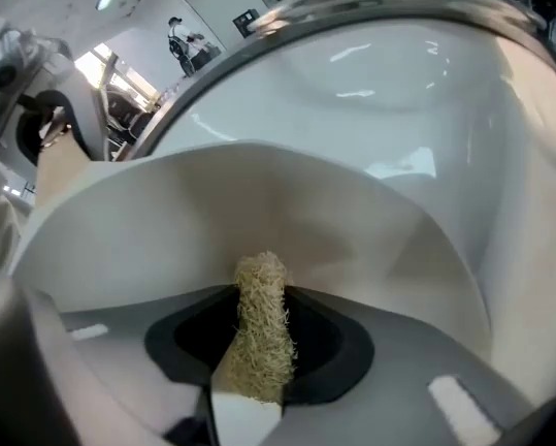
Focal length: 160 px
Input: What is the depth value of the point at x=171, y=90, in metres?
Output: 2.523 metres.
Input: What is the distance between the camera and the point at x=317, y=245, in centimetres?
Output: 11.8 centimetres.
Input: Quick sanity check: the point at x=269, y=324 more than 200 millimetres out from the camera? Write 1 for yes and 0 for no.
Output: 0
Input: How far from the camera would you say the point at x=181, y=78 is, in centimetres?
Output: 238.6 centimetres.
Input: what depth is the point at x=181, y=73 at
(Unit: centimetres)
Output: 230.2 centimetres.
